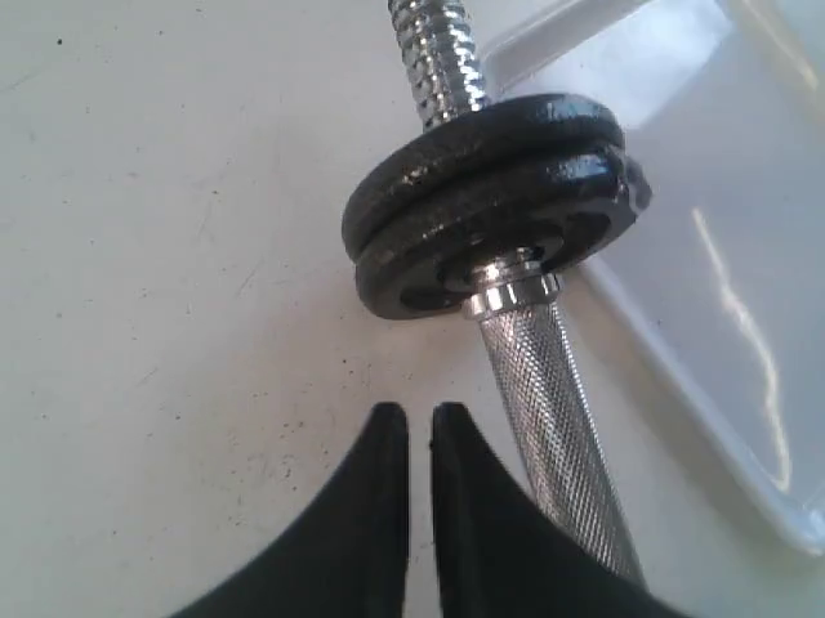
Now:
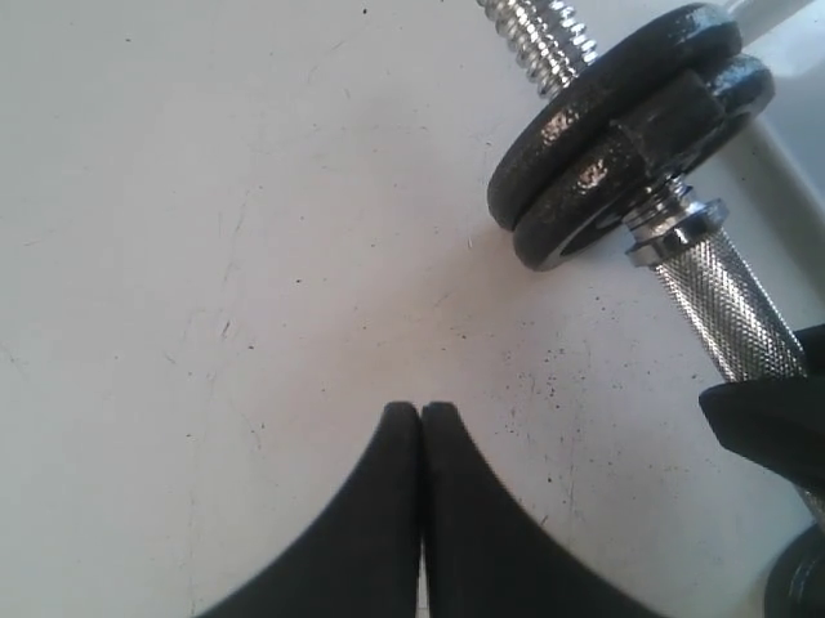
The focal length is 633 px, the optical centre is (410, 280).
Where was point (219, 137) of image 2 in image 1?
out of view
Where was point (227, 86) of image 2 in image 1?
out of view
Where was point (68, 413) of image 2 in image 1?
out of view
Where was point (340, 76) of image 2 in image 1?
[31, 119]
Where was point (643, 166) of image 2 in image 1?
moved
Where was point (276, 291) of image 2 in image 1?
out of view
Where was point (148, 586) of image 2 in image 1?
out of view
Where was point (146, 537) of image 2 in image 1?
out of view
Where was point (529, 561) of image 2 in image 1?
on the gripper
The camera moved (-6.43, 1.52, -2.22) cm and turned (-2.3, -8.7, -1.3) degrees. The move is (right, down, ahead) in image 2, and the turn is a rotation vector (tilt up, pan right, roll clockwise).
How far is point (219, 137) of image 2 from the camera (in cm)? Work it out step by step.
In image 1: out of view, so can't triangulate
Depth ≈ 23.5 cm
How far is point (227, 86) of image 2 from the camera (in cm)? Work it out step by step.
In image 1: out of view, so can't triangulate
Depth ≈ 24.0 cm
